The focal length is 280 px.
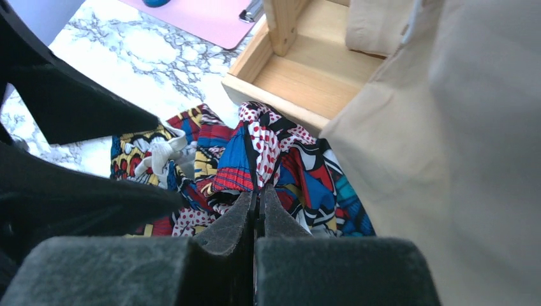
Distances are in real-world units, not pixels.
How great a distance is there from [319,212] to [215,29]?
389mm

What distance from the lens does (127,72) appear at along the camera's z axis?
0.463 m

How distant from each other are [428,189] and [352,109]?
0.114 meters

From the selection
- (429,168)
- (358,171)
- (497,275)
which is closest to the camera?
(497,275)

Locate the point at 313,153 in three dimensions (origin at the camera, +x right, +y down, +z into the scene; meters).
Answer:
(0.027, 0.000, 0.180)

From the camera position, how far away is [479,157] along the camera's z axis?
187 millimetres

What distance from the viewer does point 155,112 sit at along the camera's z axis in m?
0.426

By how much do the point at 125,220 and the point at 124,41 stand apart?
451 mm

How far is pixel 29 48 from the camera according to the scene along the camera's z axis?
0.152 m

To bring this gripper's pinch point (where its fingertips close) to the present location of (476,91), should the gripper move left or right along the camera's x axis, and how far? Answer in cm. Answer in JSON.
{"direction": "right", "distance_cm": 11.1}

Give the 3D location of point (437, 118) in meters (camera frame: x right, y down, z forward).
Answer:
(0.163, -0.036, 0.271)

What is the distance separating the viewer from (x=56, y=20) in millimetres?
549

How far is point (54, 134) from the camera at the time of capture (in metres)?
0.192

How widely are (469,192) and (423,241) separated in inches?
3.22

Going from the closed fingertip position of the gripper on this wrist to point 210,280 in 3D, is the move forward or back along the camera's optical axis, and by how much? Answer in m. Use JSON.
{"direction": "back", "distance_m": 0.104}

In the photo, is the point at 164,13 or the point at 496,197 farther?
the point at 164,13

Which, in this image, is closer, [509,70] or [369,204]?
[509,70]

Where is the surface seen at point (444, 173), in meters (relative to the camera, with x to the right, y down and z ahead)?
(0.170, 0.018, 0.269)

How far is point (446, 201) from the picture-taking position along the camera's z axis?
26.5 cm

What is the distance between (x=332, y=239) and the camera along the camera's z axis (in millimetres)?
34

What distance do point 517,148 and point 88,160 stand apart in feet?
1.612

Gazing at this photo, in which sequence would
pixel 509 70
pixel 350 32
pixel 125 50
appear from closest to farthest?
pixel 509 70, pixel 350 32, pixel 125 50

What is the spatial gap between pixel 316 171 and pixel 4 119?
0.578 meters

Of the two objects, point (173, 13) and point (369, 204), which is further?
point (173, 13)

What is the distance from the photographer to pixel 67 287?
30 millimetres

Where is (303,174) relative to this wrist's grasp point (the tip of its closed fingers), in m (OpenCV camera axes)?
(0.025, -0.006, 0.027)

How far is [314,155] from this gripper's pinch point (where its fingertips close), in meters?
0.049
